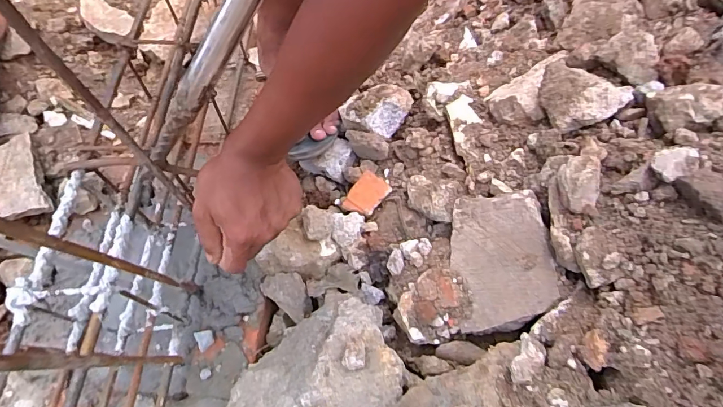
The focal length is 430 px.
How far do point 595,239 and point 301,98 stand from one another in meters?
0.275

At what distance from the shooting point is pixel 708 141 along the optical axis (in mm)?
381

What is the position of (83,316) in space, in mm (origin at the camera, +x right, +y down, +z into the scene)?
(-295, 120, 468)

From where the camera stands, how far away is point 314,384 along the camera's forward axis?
1.333 feet

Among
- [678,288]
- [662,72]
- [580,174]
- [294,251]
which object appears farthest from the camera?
[294,251]

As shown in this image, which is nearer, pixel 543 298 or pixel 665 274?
pixel 665 274

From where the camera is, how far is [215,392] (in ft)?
1.719

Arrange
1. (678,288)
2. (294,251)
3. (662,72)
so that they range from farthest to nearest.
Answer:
(294,251)
(662,72)
(678,288)

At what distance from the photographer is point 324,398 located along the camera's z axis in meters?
0.395

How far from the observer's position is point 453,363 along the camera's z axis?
18.21 inches

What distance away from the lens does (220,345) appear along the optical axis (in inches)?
21.56

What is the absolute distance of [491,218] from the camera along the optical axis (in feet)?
1.496

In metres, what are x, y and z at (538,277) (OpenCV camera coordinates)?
(0.168, 0.070, 0.412)

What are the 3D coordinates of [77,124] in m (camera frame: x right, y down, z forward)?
(-0.449, -0.125, 0.689)

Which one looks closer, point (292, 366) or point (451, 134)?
point (292, 366)

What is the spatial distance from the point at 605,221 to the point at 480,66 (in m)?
0.292

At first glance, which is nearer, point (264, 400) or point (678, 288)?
point (678, 288)

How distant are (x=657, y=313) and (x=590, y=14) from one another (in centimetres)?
36.5

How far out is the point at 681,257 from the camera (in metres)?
0.327

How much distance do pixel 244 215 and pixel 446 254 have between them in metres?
0.224

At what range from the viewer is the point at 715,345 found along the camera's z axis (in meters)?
0.299

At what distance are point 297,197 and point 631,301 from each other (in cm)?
31.4

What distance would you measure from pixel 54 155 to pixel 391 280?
0.516m
